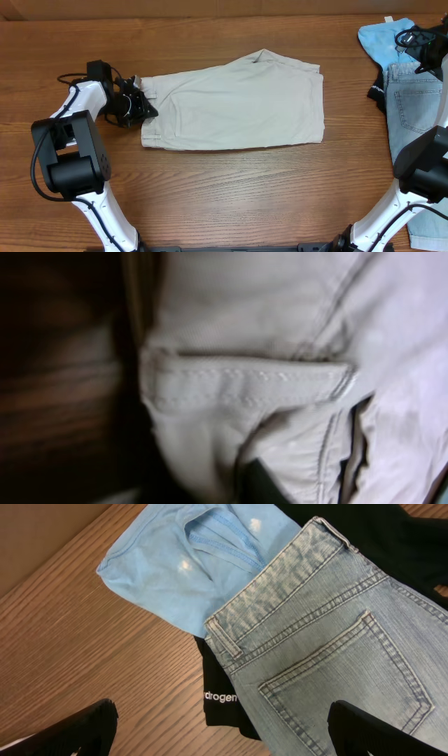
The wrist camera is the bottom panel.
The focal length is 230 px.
The axial distance from the jaws to the black garment @ (219, 687) is 14 cm.
Compared with the fingertips, the light-blue denim shorts @ (336, 630) sits off to the side by 11 cm to the right.
